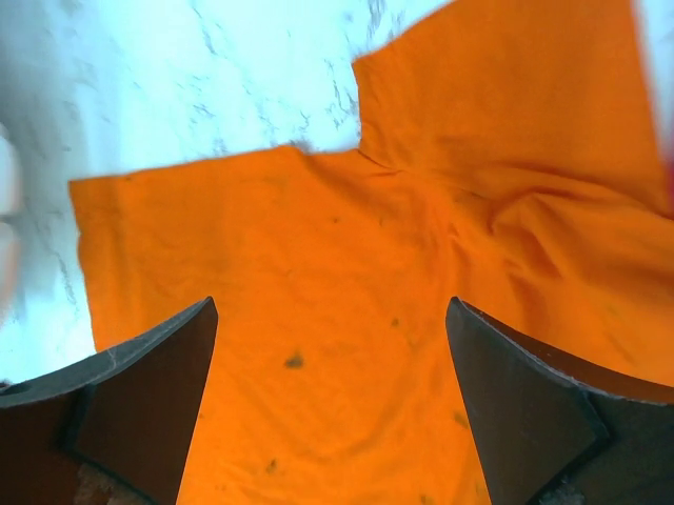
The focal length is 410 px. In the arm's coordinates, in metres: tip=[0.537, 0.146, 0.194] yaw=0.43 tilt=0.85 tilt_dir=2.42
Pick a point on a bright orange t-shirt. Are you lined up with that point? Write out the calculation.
Bright orange t-shirt: at (501, 186)
Where the gripper would land if it went straight down: (428, 258)
Error right in the image ≈ 0.048 m
Error up in the image ≈ 0.050 m
Image right, in the arm's axes = (cos(yaw), sin(yaw)) = (cos(0.43), sin(0.43)) = (0.909, 0.417)
Image up, in the arm's axes = (-sin(yaw), cos(yaw)) = (-0.417, 0.909)
Move = error right × image right + error up × image up = 0.048 × (0.909, 0.417) + 0.050 × (-0.417, 0.909) = (0.023, 0.065) m
New position = tip + move = (0.537, 0.146) + (0.023, 0.065) = (0.560, 0.211) m
Length of the move = √(0.023² + 0.065²) = 0.069 m
Lined up (within 0.02 m)? 0.069 ≥ 0.02, so no
